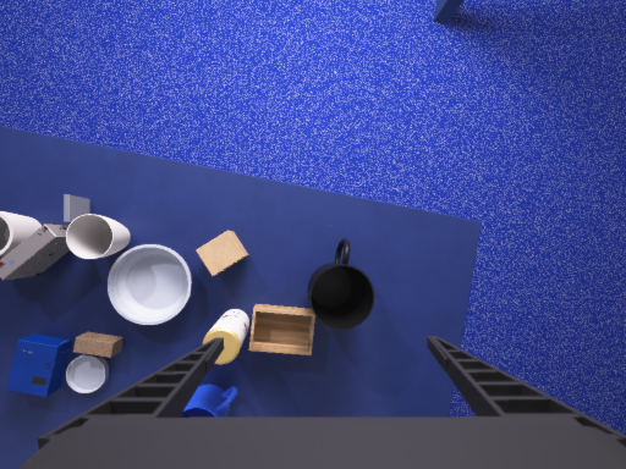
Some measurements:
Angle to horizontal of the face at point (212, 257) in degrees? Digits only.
0

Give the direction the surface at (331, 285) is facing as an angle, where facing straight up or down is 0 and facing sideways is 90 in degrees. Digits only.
0

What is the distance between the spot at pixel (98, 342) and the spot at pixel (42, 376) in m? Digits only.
0.101

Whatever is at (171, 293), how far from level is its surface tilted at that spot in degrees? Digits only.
1

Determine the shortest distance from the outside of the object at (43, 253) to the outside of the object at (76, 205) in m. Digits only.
0.014

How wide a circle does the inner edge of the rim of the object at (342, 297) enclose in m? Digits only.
0.092

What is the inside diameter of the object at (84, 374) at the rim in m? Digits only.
0.061

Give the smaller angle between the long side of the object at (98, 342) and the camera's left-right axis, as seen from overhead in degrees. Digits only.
10

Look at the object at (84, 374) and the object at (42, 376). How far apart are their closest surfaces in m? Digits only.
0.009

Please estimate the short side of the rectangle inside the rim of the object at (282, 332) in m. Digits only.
0.062

